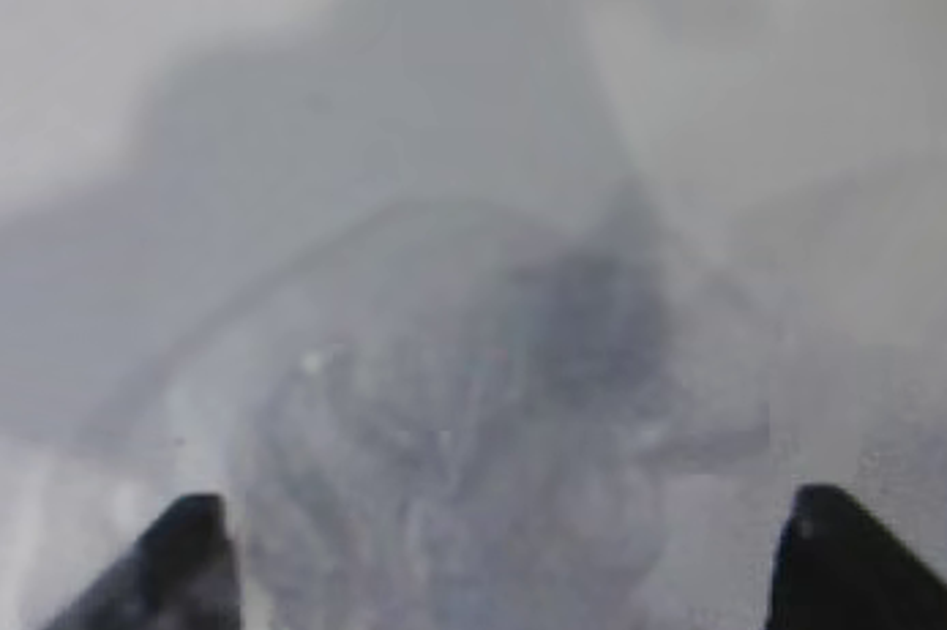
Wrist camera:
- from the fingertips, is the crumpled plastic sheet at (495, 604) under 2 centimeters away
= yes
